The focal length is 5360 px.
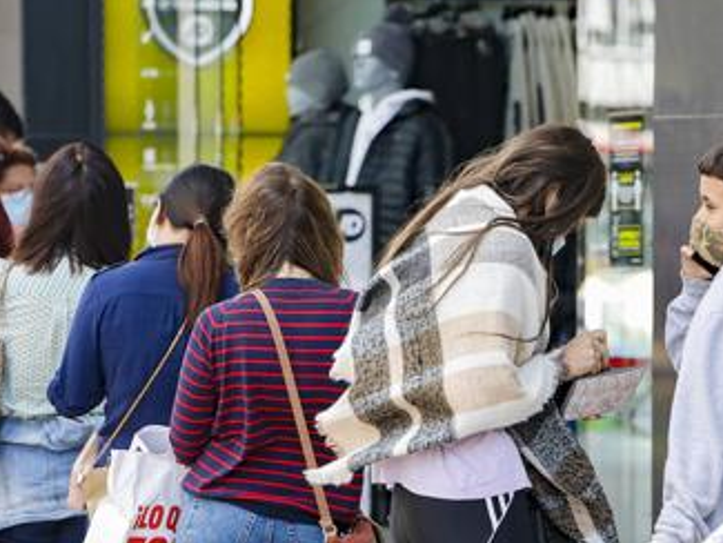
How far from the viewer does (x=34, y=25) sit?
23.3 m

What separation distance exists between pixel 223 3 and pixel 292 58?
1.85 ft

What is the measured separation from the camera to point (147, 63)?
23.4 m

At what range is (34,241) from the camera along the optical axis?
1356 centimetres

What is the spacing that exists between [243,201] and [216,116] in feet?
36.3

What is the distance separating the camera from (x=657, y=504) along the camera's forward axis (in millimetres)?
15464

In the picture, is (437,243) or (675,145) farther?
(675,145)

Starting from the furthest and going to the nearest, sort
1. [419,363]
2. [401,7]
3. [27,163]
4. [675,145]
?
[401,7], [27,163], [675,145], [419,363]

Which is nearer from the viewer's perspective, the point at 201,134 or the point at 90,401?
the point at 90,401

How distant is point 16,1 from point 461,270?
41.5 ft

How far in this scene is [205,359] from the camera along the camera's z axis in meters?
11.6

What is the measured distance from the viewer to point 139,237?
75.6 feet

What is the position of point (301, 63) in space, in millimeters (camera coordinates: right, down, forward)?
(-249, -861, 22186)

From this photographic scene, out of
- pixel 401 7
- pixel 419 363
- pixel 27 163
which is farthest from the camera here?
pixel 401 7

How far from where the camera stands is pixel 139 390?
12.9 meters

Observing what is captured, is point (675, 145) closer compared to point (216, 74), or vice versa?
point (675, 145)

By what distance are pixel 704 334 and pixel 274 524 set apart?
103cm

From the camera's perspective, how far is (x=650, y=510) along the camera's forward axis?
15949 mm

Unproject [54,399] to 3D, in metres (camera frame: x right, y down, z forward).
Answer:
(-0.74, 0.31, 12.99)

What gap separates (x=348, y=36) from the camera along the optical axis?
25.4m

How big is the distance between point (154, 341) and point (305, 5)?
38.8ft

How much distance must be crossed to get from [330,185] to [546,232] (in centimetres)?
1049

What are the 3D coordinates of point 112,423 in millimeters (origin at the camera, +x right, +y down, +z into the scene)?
(-604, 369, 12971)
